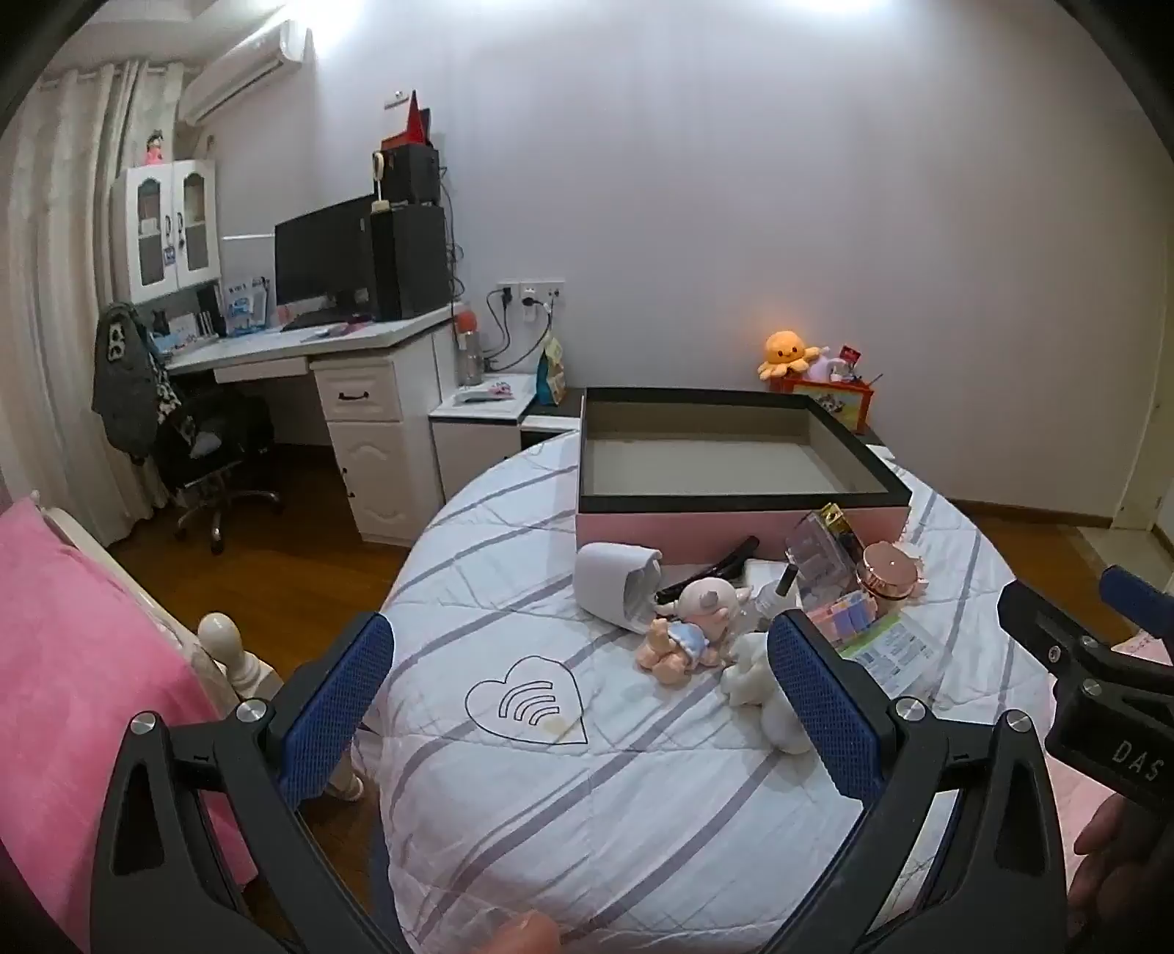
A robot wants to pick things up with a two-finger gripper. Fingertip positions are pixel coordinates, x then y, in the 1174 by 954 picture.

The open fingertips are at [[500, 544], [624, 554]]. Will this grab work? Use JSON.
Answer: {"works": false, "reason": "slips"}

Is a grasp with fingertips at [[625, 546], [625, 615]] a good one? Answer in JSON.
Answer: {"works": true}

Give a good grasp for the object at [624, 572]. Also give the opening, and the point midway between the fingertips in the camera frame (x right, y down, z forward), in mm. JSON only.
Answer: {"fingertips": [[549, 569], [687, 582]], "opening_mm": 90, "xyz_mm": [25, 59, 281]}

